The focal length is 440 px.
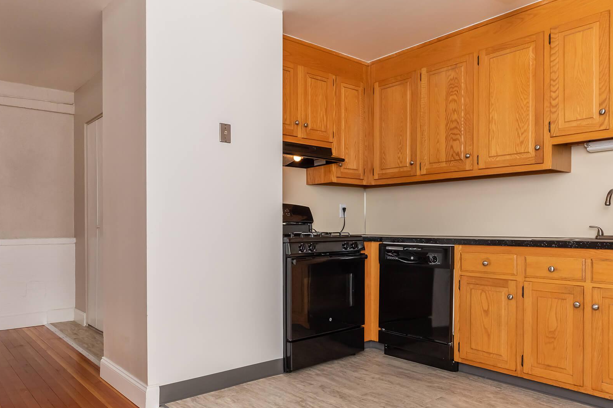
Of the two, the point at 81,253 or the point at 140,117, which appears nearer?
the point at 140,117

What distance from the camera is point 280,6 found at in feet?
11.0

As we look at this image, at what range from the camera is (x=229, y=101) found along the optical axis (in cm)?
305

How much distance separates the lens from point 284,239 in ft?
10.8

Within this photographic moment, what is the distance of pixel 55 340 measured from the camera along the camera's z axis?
398 centimetres

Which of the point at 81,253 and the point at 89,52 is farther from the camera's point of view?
the point at 81,253

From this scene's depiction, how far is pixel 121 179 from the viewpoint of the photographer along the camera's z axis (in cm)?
292

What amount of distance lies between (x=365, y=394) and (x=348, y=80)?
2.81m

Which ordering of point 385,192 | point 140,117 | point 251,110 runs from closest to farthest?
point 140,117 < point 251,110 < point 385,192

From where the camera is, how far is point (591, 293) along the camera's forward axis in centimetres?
269

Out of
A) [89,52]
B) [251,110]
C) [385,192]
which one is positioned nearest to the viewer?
[251,110]

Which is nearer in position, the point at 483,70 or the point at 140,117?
the point at 140,117

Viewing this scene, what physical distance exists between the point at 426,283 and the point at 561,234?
1045mm

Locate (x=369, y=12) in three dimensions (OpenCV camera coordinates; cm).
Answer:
(46, -143, 348)

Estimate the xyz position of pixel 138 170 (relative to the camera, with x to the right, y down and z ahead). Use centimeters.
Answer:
(-104, -20, 270)

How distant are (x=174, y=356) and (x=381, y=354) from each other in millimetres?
1871

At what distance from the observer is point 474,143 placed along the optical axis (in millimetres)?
3685

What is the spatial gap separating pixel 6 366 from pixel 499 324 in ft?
12.0

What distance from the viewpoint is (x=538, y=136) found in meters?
3.34

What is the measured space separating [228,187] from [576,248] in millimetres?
2206

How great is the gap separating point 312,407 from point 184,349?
0.87 meters

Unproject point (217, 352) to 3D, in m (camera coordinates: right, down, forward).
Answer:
(-0.60, 0.99, 2.86)

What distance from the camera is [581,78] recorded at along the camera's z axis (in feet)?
10.4
